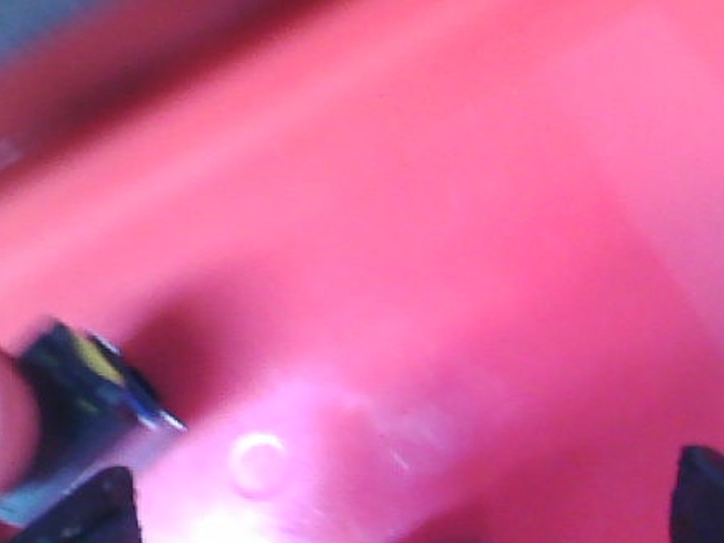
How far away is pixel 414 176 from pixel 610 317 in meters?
0.06

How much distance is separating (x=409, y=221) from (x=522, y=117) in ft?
0.13

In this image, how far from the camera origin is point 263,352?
7.89 inches

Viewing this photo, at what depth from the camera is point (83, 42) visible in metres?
0.20

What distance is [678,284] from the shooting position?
191mm

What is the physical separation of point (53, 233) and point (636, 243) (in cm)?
14.6

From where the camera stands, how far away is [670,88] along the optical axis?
0.20 metres

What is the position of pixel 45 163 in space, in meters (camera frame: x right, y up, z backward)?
(-0.081, 0.027, -0.216)

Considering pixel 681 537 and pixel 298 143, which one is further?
pixel 298 143

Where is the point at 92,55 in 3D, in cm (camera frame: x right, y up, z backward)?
(-6.5, 5.2, -20.4)

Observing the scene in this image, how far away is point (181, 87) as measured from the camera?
0.702ft

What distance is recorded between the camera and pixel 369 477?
0.19 m

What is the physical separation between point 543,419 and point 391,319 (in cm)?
4.4

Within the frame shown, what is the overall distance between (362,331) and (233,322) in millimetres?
32

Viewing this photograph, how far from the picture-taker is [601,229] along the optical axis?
0.20 m

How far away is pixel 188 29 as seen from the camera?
209 mm

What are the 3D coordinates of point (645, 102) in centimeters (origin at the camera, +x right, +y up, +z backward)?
(7.1, 4.2, -20.3)

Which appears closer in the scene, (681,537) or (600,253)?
(681,537)

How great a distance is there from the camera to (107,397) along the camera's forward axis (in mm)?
181

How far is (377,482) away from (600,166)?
9.4 cm
